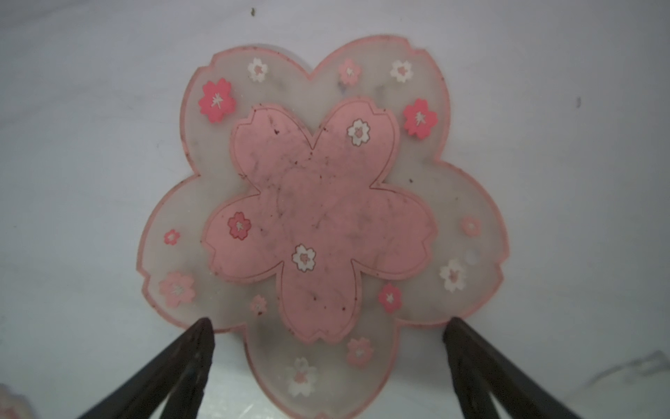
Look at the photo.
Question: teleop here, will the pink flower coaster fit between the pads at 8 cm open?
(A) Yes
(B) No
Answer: B

